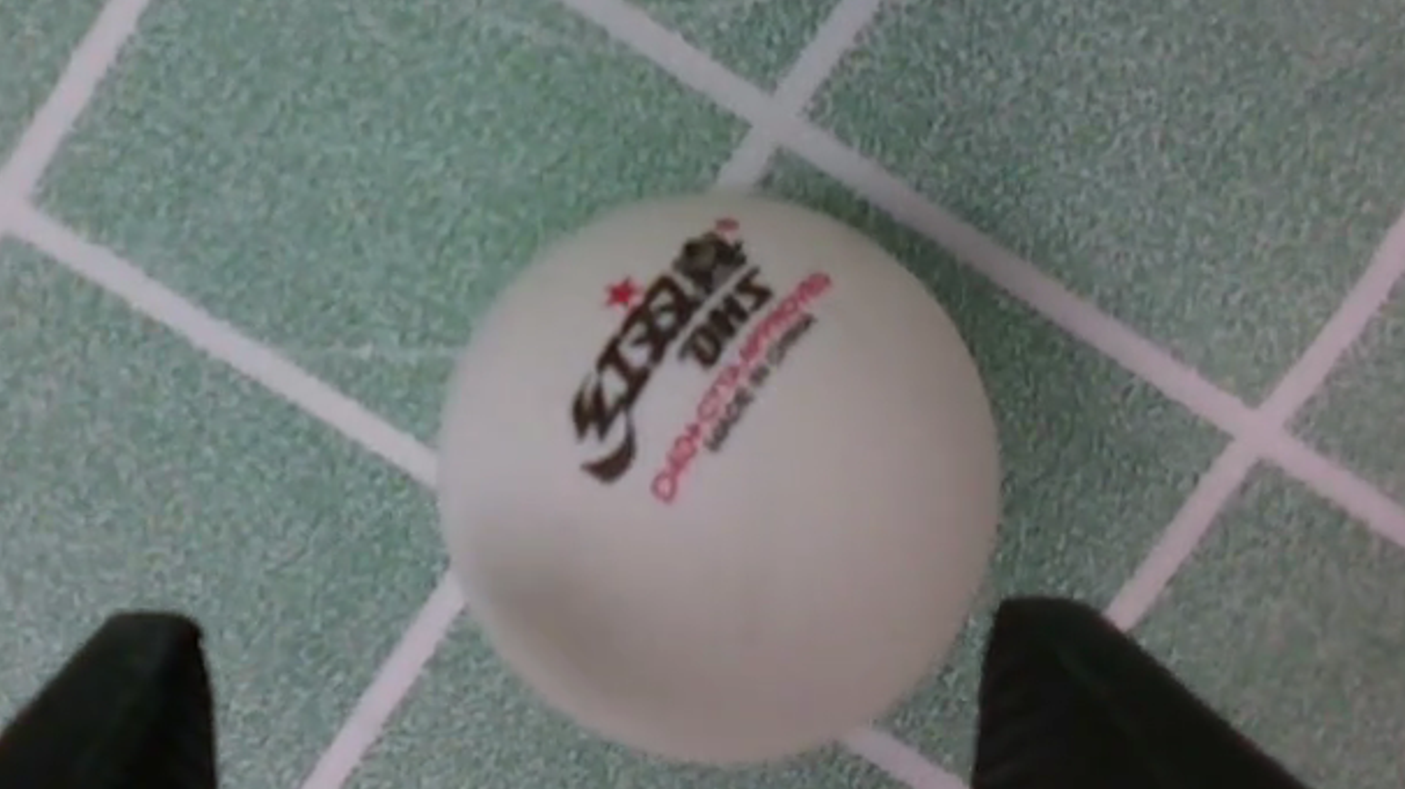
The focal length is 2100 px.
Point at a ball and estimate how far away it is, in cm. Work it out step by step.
Position in the image: (722, 421)
Opposite edges: (718, 193), (718, 764)
Size in the image = 764 - 193 = 571 px
Real size ≈ 4.0 cm
Distance from the camera = focal length × real size / size in the image = 2100 × 4.0 / 571 = 14.7 cm
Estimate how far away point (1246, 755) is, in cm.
9.5
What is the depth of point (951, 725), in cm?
17.9
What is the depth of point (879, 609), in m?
0.140
